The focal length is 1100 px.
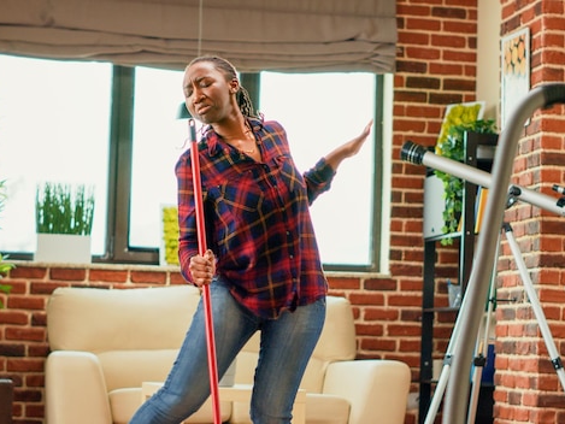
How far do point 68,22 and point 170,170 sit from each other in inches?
35.5

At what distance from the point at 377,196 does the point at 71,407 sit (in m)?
2.15

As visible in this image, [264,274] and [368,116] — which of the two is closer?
[264,274]

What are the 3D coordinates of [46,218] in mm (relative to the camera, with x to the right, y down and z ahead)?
(-1140, 32, 5295)

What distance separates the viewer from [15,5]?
5367mm

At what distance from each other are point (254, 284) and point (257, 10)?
10.5 feet

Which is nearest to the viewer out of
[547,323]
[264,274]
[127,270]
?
[264,274]

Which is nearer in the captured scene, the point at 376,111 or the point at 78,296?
the point at 78,296

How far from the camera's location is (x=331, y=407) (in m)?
4.62

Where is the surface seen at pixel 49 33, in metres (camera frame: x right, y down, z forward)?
(-1.14, -0.88, 5.40)

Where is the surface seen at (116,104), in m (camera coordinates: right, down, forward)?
(-0.85, -0.55, 5.61)

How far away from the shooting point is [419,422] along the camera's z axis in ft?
17.5

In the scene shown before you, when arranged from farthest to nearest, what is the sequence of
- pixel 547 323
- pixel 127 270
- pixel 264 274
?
pixel 127 270
pixel 547 323
pixel 264 274

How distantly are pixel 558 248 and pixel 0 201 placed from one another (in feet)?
8.08

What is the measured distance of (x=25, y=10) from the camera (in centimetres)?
537

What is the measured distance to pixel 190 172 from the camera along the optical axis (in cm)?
269

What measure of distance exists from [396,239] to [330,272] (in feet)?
1.27

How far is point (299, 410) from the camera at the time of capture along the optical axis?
13.4 feet

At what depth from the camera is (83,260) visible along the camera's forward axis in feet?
17.4

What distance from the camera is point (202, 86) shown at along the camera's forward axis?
268cm

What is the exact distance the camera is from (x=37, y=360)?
17.3 feet

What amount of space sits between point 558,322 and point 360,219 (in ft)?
4.94
